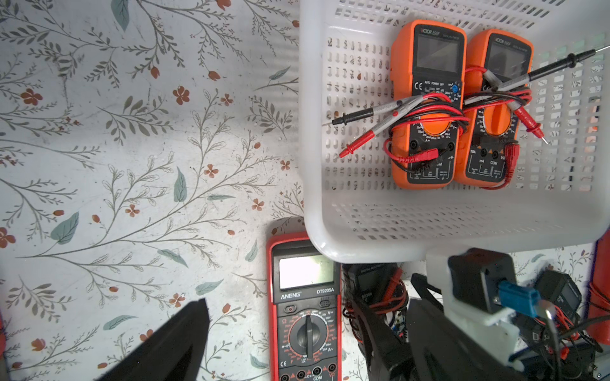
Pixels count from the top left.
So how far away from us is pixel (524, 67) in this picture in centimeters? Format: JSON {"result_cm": 26.9}
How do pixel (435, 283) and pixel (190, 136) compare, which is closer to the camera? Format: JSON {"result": "pixel (435, 283)"}
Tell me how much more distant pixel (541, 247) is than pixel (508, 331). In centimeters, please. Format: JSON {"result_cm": 5.9}
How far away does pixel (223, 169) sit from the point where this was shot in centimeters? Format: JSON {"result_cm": 24.1}
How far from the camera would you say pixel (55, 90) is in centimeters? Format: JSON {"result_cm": 20.3}
